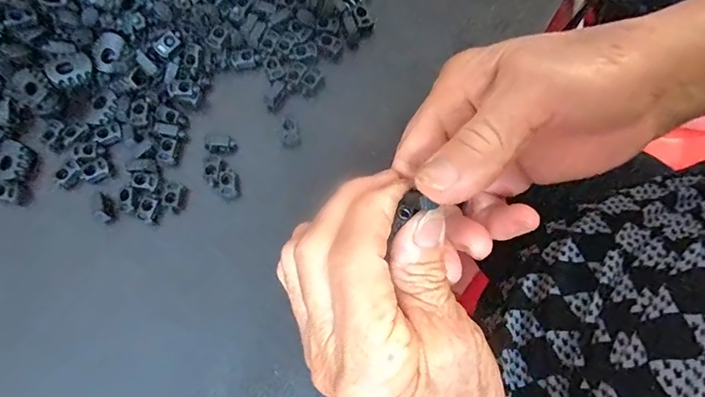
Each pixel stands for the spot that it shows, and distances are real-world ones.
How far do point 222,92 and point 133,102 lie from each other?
4.7 centimetres

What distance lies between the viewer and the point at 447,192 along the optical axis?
16.6 cm

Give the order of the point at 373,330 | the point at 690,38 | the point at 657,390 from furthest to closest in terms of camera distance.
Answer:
1. the point at 657,390
2. the point at 690,38
3. the point at 373,330

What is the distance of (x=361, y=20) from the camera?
0.268 m

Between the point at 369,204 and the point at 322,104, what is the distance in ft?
0.372

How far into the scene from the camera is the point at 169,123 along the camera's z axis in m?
0.252

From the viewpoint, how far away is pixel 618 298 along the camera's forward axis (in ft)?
0.854

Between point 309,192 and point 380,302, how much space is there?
0.117 metres

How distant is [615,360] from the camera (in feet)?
0.778

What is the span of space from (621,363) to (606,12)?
13.46 inches

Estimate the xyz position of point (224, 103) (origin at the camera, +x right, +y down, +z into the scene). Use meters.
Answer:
(-0.074, -0.054, 0.266)

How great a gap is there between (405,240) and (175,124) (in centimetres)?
14.9

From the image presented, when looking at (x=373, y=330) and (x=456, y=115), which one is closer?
(x=373, y=330)

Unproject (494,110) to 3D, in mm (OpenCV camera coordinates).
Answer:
(52, -32, 170)

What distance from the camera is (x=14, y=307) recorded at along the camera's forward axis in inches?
9.69

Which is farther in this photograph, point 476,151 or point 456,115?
point 456,115

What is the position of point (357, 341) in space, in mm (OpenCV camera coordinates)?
(1, 47, 153)

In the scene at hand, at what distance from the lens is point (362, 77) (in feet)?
0.897

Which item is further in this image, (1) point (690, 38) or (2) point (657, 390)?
(2) point (657, 390)

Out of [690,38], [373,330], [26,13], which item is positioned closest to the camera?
[373,330]

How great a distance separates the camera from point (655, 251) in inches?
10.47

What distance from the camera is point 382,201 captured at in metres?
0.175

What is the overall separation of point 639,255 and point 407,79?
170 millimetres
